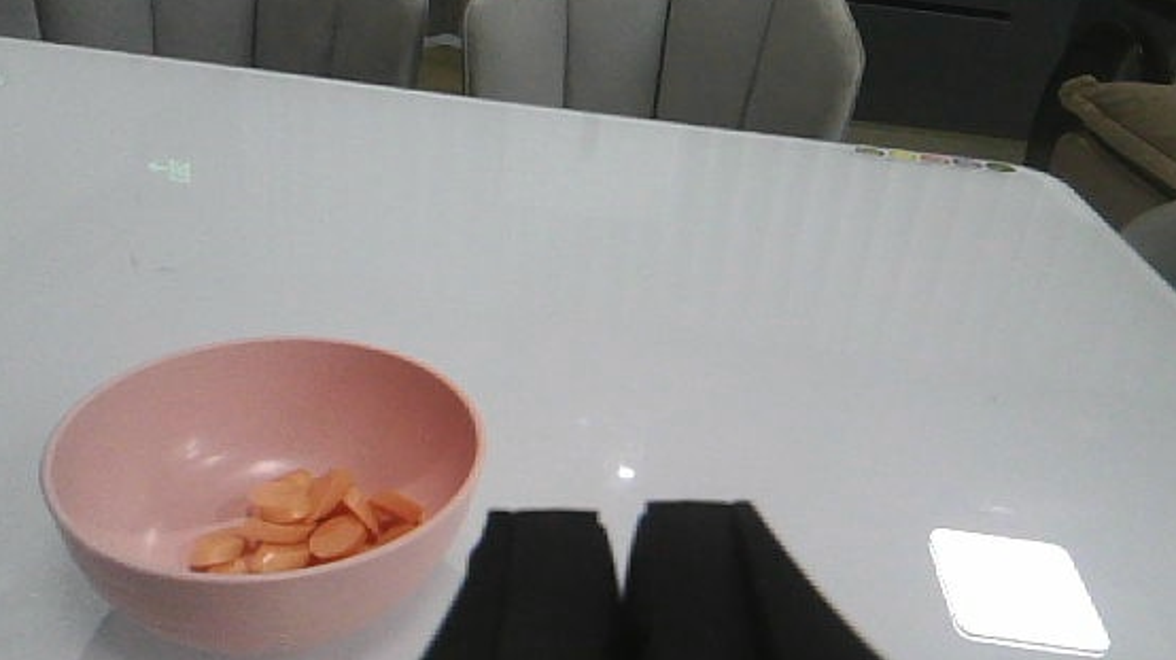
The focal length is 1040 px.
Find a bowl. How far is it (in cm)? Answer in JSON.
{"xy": [158, 457], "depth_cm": 37.0}
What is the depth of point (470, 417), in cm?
37.1
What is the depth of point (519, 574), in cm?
10.7
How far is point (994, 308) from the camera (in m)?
0.638
